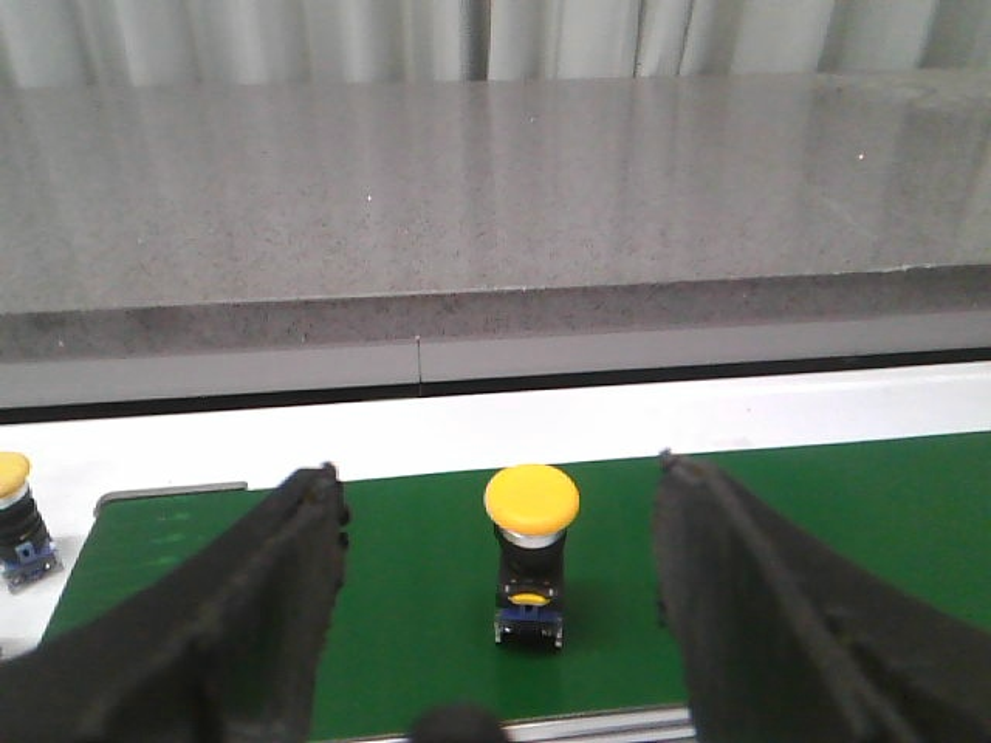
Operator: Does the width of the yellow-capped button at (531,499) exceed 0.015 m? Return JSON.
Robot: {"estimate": true}
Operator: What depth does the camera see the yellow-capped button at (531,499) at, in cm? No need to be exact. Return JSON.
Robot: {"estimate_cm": 31}
